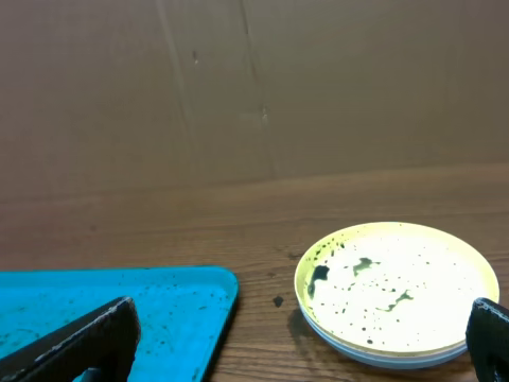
Relative to the gripper, the top plate at (x=396, y=281) is on the right.
The gripper's remaining advance to be level with the top plate at (x=396, y=281) is 20.6cm.
